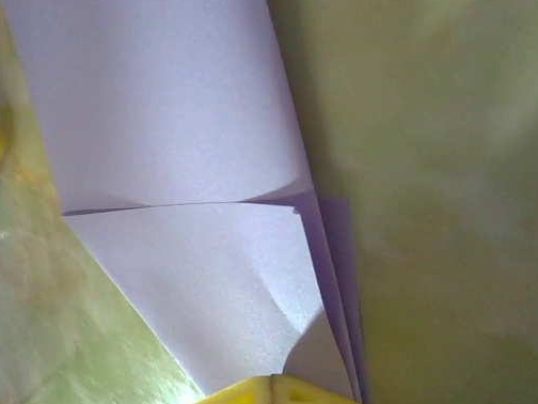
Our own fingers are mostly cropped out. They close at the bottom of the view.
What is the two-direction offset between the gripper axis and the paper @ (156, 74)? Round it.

left: 2 cm and up: 7 cm

